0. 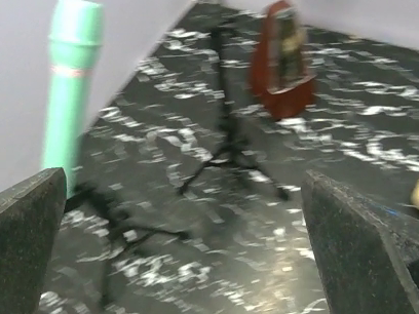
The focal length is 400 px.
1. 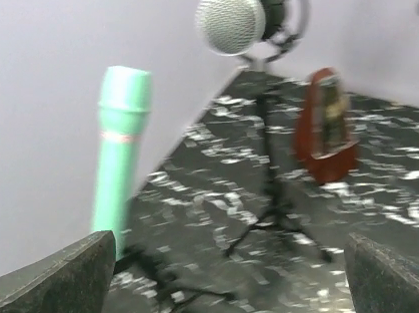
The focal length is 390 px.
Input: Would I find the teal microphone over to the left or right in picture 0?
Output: Left.
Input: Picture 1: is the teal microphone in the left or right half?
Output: Left.
